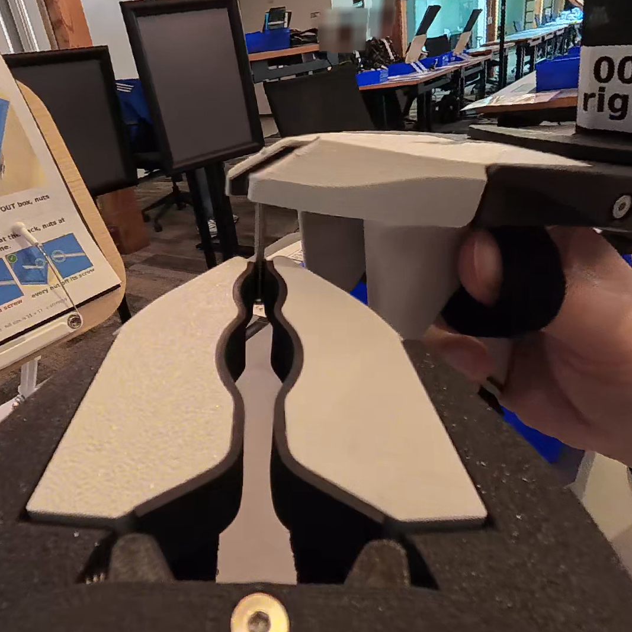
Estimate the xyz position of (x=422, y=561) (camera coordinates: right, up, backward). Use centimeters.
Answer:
(1.3, -3.0, -6.3)

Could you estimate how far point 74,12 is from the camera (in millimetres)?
2484

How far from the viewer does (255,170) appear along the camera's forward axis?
4.89 inches

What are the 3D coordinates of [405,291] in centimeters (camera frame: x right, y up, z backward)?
(2.4, 0.8, -13.8)

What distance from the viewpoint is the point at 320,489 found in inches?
2.73

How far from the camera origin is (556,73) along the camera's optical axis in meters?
1.83

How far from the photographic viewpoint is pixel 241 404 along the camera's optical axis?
0.265 ft

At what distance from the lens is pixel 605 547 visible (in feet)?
0.22

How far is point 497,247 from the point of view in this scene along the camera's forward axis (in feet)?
0.44

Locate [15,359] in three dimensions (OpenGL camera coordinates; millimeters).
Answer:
(-230, -31, -340)

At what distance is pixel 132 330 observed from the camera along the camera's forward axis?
0.09 meters

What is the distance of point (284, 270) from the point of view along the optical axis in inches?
4.68
